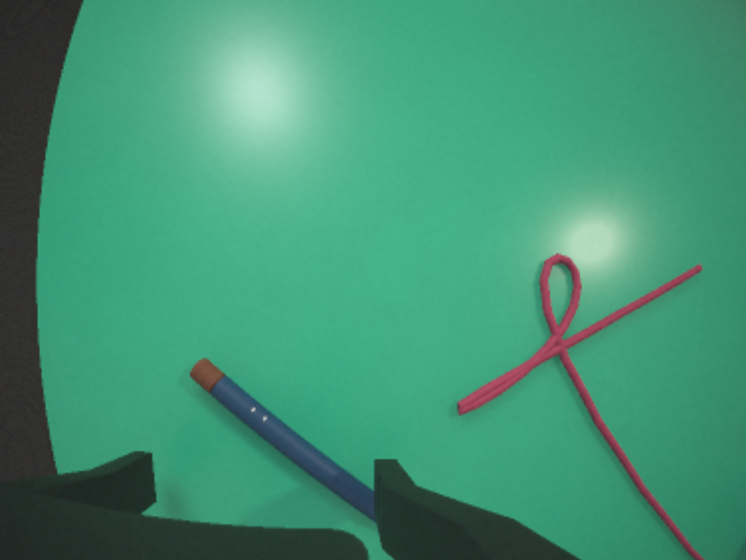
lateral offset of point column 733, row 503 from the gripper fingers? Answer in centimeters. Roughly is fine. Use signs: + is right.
28
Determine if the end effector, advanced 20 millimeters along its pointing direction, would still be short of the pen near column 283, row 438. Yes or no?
no
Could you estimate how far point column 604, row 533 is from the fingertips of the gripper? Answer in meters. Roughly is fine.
0.17
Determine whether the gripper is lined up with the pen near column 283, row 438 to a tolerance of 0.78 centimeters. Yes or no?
no
